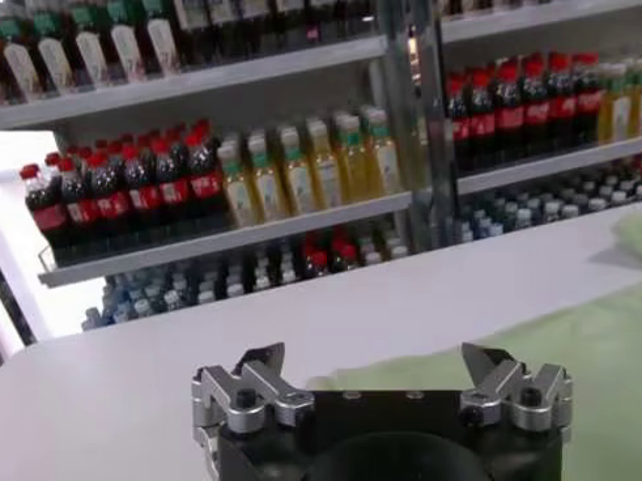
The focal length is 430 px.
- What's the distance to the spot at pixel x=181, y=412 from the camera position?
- About 35.1 centimetres from the camera.
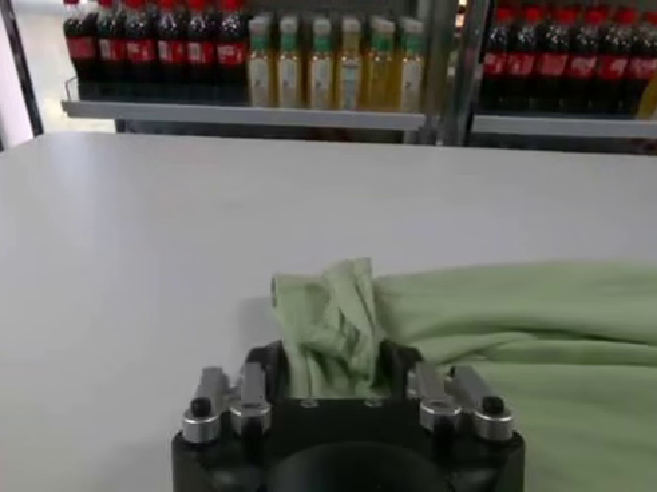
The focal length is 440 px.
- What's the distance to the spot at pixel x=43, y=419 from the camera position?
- About 19.4 centimetres from the camera.
